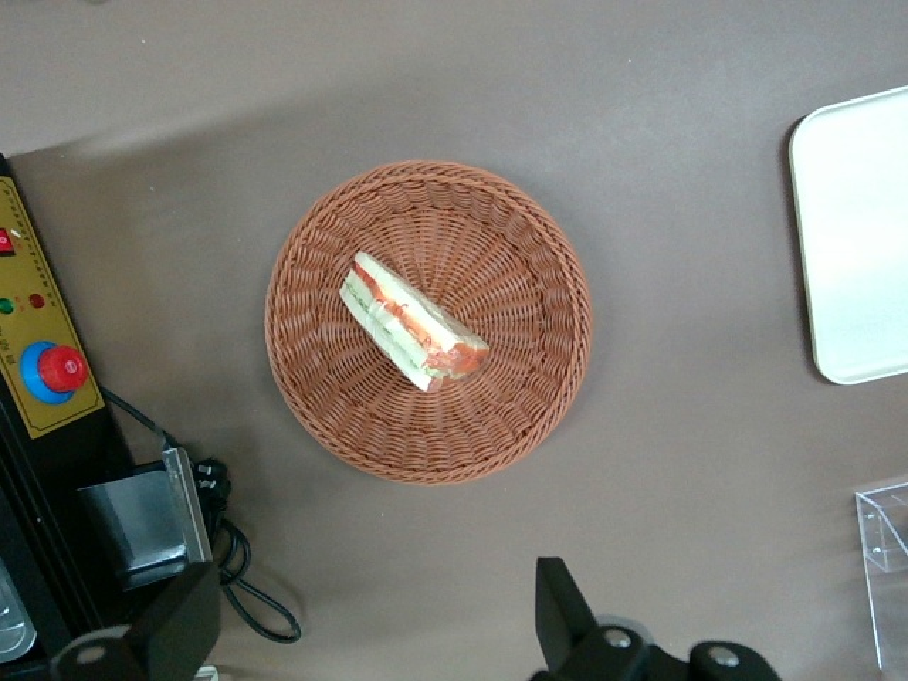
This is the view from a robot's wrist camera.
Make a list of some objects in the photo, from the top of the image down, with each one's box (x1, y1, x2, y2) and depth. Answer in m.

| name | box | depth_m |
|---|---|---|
| white tray | [790, 87, 908, 384] | 0.504 |
| brown wicker basket | [265, 162, 592, 484] | 0.514 |
| black yellow control box | [0, 175, 104, 438] | 0.482 |
| wrapped sandwich | [340, 251, 489, 392] | 0.425 |

